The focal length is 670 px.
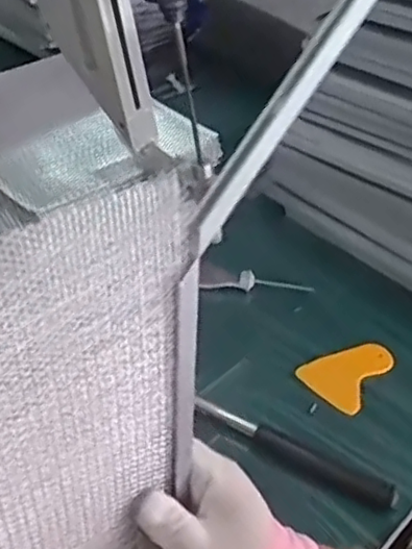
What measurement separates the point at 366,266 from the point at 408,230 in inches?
4.01

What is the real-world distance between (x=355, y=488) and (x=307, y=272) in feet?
1.170

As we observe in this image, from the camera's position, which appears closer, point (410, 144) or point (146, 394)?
point (146, 394)

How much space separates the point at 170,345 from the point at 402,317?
55.2 centimetres

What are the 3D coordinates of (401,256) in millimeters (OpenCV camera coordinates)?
(226, -21, 770)

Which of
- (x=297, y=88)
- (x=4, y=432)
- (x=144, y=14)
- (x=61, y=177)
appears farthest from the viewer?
(x=144, y=14)

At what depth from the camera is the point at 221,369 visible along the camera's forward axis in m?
1.079

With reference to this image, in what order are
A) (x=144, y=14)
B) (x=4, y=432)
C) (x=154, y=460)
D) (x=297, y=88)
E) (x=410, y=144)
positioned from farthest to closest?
(x=144, y=14), (x=410, y=144), (x=154, y=460), (x=4, y=432), (x=297, y=88)

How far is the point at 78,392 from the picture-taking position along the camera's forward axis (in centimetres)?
34.3

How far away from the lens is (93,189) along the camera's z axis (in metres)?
0.794

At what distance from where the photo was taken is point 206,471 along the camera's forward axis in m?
0.421

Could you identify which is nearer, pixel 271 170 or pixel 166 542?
pixel 166 542

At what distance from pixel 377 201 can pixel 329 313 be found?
0.222 metres

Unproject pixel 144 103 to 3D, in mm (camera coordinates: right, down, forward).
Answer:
(-35, -96, 370)

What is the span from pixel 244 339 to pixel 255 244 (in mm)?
173

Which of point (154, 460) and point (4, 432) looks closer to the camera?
point (4, 432)

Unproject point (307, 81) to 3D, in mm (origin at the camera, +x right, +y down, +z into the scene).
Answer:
(47, -89, 301)

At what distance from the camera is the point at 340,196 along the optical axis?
30.78 inches

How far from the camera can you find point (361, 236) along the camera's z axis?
0.800 m

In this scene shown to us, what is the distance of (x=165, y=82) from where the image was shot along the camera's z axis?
1.321 metres

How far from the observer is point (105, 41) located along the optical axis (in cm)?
34.1

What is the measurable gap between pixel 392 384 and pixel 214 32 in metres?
0.684

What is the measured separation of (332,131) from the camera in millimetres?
734
